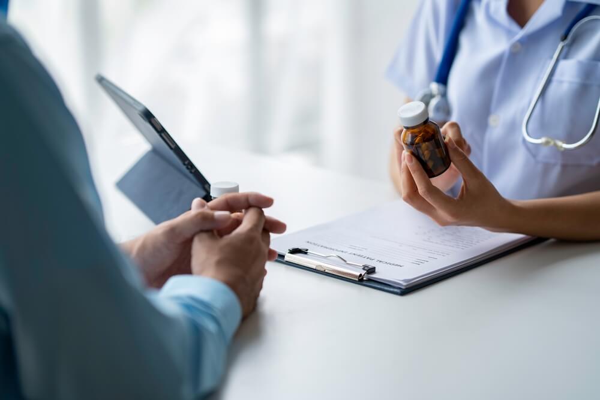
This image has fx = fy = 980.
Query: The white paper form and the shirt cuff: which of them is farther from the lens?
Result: white paper form
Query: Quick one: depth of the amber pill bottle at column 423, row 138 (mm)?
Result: 976
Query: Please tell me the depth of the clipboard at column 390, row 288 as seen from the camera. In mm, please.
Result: 958
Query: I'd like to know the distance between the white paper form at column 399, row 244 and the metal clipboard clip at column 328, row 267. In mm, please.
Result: 107
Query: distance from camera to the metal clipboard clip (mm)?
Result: 996
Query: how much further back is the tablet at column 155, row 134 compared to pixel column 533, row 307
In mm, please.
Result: 158
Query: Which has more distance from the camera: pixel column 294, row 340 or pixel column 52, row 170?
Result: pixel column 294, row 340
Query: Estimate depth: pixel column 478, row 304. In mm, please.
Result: 934
